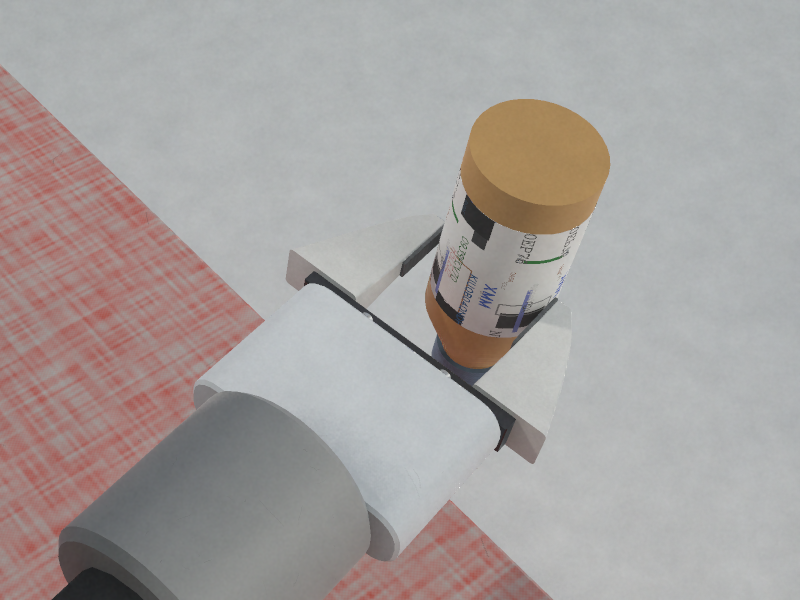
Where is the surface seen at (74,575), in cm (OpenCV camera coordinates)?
(-9.8, 8.3, 40.6)

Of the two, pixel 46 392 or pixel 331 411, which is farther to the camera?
pixel 46 392

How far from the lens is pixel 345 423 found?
0.433 metres

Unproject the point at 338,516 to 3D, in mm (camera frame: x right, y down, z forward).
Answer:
(-18, 65, 402)

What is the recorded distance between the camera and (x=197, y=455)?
396 millimetres

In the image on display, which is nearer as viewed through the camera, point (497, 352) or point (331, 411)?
point (331, 411)

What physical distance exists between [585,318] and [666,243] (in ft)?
0.620

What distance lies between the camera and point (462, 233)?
1.527ft

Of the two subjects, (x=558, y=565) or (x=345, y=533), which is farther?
(x=558, y=565)

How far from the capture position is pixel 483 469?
1.579 m

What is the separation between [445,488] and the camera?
431 millimetres

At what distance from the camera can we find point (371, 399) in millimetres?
440

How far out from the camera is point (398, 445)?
431 mm

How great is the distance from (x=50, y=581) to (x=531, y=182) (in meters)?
0.268

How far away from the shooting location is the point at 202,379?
438 millimetres

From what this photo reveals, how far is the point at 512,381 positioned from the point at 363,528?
81mm

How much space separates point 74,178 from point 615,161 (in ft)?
4.396

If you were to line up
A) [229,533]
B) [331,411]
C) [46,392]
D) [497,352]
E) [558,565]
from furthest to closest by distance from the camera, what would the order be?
1. [558,565]
2. [46,392]
3. [497,352]
4. [331,411]
5. [229,533]

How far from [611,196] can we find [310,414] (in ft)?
5.016

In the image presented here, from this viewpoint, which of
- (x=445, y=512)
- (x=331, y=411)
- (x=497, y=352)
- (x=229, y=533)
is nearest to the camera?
(x=229, y=533)

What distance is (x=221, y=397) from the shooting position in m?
0.419

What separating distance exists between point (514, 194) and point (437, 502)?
0.103 meters

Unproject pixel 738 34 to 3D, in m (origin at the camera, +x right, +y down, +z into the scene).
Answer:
(0.552, -0.433, 2.190)
